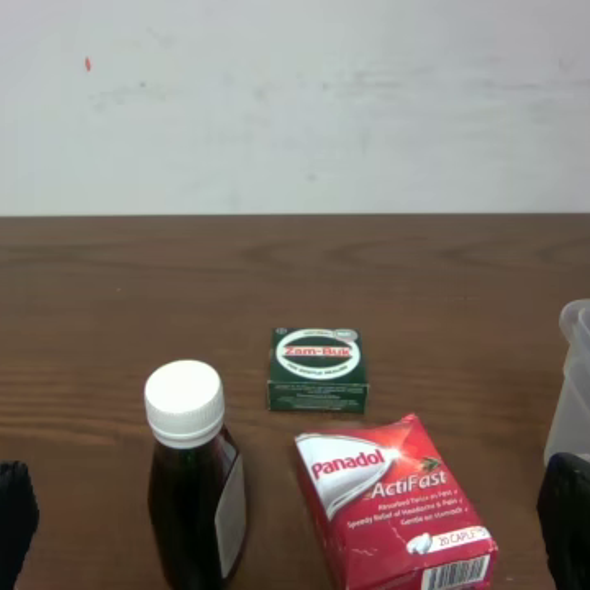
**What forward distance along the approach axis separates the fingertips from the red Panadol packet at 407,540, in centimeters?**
8.8

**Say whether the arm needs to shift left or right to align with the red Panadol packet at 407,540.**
right

